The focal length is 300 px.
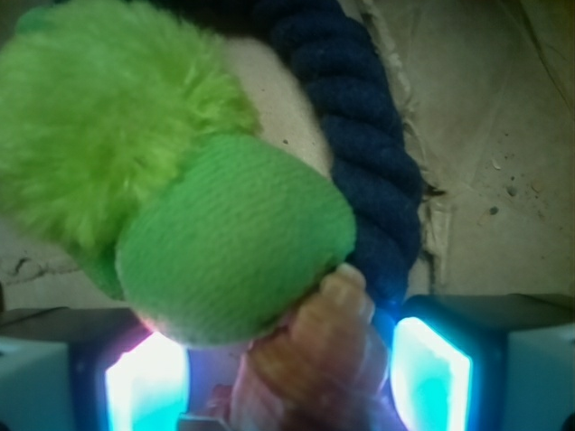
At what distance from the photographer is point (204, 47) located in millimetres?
43

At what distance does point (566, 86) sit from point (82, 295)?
133mm

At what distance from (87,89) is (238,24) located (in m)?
0.056

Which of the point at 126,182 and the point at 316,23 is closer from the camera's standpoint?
the point at 126,182

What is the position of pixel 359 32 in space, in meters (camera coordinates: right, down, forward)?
(0.016, -0.041, 0.066)

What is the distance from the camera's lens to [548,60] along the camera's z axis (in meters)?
0.076

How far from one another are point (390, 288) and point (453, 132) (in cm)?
4.4

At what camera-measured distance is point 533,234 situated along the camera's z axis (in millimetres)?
69

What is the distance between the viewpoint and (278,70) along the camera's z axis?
3.05 inches

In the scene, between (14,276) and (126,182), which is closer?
(126,182)

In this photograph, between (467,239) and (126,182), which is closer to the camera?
(126,182)

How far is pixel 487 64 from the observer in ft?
0.255

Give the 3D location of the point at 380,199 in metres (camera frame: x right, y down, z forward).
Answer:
(0.018, -0.003, 0.059)

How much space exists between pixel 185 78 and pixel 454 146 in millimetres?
64

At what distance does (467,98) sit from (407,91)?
1.7 cm

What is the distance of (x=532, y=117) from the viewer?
7.6cm

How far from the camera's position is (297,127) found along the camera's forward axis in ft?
0.243

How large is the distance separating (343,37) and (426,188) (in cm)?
3.9

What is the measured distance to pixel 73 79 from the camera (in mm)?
36

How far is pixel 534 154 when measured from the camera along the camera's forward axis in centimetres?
7.4

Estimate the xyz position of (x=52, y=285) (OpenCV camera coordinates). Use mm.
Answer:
(-52, 15, 60)
